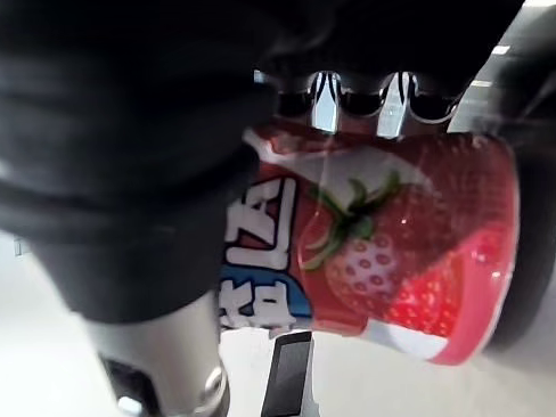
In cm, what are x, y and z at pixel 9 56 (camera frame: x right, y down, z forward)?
(-3.2, -1.8, 4.5)

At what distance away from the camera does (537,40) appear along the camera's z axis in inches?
4.32

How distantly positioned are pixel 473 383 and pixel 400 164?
0.080 metres

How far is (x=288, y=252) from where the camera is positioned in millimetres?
95

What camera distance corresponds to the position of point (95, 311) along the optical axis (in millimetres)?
66

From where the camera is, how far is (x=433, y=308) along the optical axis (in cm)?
8.8

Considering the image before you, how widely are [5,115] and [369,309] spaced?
86 millimetres

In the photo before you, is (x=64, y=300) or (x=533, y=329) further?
(x=533, y=329)

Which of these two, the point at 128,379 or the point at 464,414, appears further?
the point at 464,414

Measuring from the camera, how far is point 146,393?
0.244 feet

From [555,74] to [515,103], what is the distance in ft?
0.058

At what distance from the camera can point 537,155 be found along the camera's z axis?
105 millimetres

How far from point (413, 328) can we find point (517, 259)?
1.68 inches

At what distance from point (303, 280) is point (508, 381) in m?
0.068

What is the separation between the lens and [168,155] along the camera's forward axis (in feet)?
0.176

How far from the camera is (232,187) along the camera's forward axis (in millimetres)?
64

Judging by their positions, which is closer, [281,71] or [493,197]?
[493,197]

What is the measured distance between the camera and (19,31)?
0.043 m

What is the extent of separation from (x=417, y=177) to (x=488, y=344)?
64mm

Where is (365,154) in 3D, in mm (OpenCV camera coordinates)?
(24, -15, 96)

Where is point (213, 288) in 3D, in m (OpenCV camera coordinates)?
(-0.014, 0.018, 0.076)
